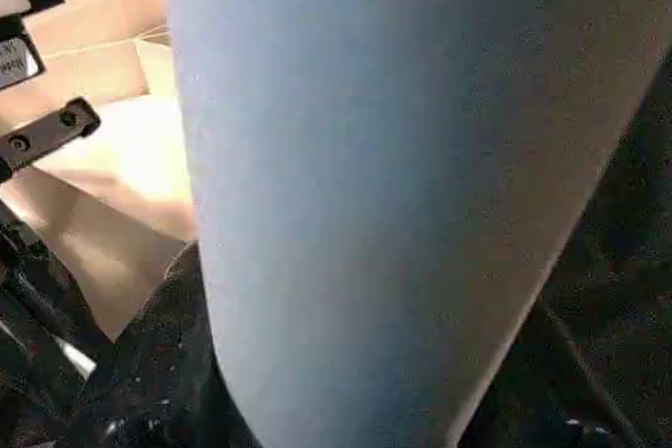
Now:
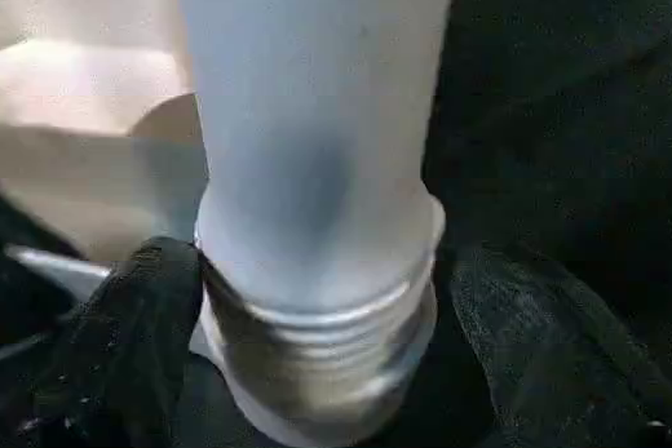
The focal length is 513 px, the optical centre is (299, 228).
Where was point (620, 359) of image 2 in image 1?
on the gripper
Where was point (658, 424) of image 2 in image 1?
on the gripper
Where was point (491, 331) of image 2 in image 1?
on the gripper
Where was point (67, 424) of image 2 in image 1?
on the gripper
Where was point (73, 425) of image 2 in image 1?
on the gripper
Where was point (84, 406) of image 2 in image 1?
on the gripper
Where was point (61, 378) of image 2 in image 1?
on the gripper
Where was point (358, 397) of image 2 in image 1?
out of view
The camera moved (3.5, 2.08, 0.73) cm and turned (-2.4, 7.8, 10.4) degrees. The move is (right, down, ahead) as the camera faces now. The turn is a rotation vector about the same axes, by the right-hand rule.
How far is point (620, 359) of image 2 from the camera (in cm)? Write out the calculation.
Match in image 1: it moves with the camera, so can't triangulate
Depth ~ 6.5 cm
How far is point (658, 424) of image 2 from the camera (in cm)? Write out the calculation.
Match in image 1: it moves with the camera, so can't triangulate
Depth ~ 5.5 cm
